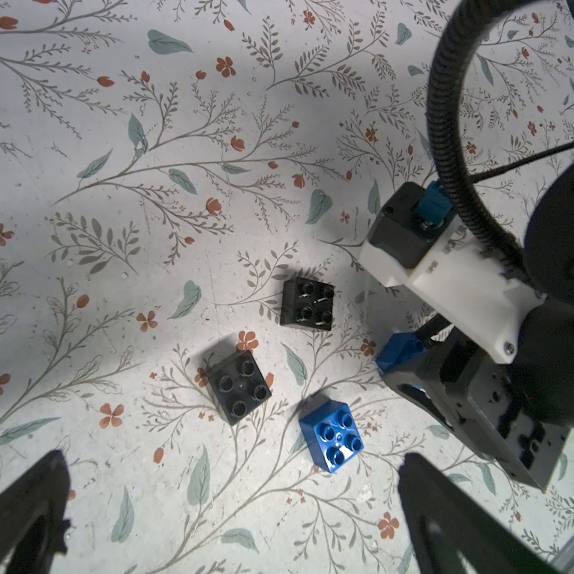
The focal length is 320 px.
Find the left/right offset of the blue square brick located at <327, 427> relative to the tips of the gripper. 5.5 cm to the right
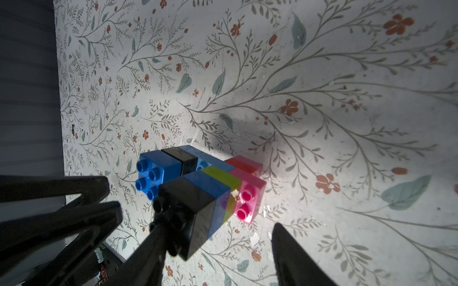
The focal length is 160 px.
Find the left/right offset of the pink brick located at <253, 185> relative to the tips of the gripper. 2.4 cm to the right
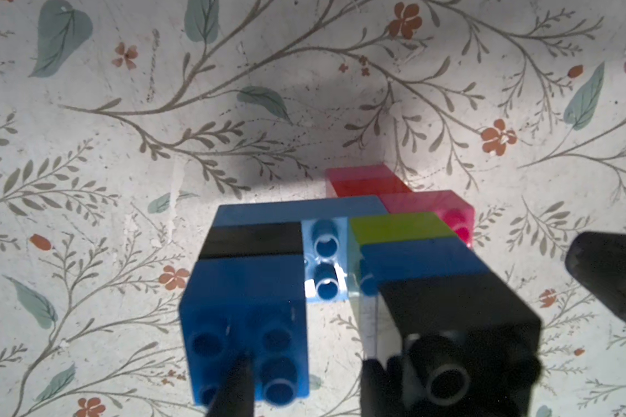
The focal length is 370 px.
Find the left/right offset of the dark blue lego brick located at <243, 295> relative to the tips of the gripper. 1.7 cm to the left
